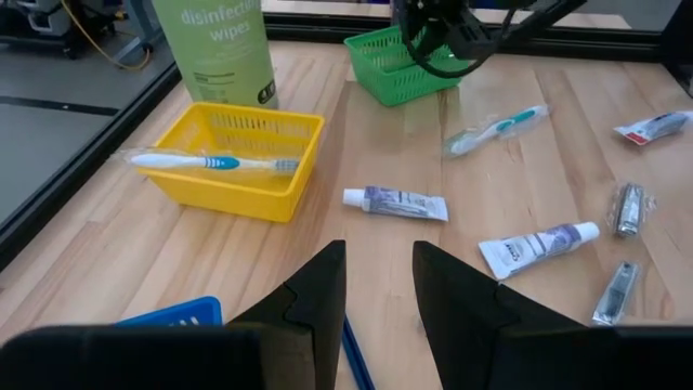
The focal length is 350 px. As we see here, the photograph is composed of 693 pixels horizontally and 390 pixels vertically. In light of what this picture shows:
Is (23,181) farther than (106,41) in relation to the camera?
No

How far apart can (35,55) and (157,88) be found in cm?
286.0

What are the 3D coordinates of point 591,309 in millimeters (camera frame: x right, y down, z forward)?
(193, 89, 277)

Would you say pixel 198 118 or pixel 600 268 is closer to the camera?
pixel 600 268

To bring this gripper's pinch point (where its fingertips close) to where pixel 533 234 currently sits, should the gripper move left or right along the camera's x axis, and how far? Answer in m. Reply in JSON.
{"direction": "right", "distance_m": 0.150}

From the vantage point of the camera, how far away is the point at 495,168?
1.267 feet

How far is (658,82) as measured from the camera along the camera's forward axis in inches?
19.67

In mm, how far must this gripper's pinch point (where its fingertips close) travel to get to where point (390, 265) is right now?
204

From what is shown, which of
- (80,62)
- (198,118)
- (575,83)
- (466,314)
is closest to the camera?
(466,314)

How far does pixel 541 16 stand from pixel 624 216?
1.186 ft

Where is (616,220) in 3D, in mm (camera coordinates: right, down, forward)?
(253, 21, 329)

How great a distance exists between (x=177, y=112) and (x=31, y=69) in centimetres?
272.3

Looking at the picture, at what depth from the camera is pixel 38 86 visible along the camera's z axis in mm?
2171

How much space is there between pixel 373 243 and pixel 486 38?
0.25 meters

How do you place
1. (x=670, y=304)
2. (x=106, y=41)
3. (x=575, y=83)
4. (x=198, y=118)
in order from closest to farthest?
1. (x=670, y=304)
2. (x=198, y=118)
3. (x=575, y=83)
4. (x=106, y=41)

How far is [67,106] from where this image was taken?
2.01m

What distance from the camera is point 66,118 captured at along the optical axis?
6.374ft

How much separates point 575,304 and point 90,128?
7.539 ft

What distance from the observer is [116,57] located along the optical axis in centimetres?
238.1

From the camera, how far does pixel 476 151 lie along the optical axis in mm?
407

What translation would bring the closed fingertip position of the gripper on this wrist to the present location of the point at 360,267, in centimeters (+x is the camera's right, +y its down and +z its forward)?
(-0.1, 4.1, 19.8)

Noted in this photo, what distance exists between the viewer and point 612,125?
435 millimetres

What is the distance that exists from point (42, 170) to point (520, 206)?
2104 millimetres

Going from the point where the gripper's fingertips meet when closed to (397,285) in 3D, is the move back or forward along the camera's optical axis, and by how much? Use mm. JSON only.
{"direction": "forward", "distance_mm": 185}

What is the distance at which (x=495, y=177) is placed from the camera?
377 millimetres

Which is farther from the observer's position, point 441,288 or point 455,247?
point 455,247

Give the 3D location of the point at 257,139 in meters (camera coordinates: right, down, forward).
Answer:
(-0.104, -0.067, 0.395)
